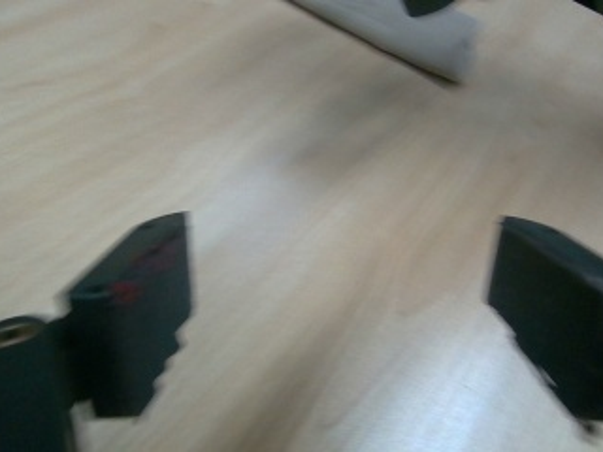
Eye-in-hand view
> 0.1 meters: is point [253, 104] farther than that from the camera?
Yep.
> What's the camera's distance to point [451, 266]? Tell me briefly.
Around 0.195 meters.
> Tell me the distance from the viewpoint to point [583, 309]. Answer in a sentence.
That's 0.069 meters.
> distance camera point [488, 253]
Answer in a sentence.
It's about 0.202 meters away.
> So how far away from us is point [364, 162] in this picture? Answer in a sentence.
I'd say 0.223 meters.
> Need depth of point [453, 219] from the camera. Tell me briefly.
Close to 0.210 meters.
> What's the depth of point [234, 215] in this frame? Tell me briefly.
Roughly 0.193 meters.
